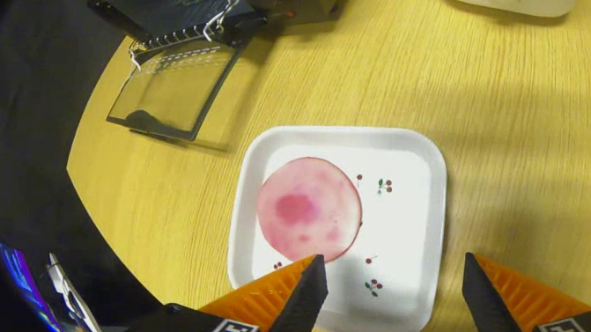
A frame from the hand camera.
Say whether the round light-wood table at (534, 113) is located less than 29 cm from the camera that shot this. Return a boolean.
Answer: True
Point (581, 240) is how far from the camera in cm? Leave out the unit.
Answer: 9.5
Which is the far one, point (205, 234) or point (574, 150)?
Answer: point (205, 234)
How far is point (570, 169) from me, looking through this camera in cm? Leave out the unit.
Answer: 11.1
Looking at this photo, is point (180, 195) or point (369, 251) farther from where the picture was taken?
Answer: point (180, 195)
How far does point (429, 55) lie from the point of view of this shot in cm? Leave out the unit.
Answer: 18.7
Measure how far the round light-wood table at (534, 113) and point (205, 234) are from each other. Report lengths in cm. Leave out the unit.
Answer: 29.6
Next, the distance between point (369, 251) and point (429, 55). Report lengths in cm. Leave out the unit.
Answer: 17.3
